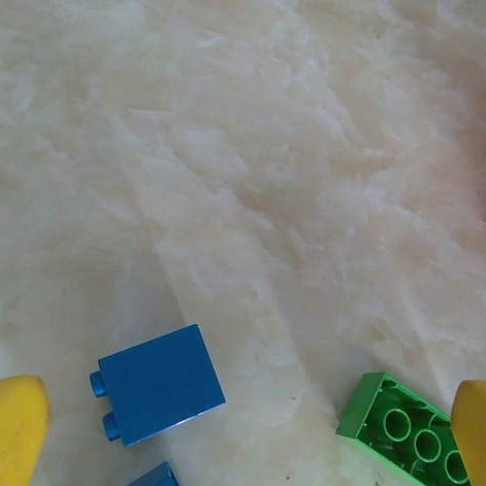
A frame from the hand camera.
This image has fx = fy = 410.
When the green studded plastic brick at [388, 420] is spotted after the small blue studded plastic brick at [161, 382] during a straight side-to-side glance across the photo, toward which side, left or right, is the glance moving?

right

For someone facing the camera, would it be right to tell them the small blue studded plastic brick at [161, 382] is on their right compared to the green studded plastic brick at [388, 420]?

yes

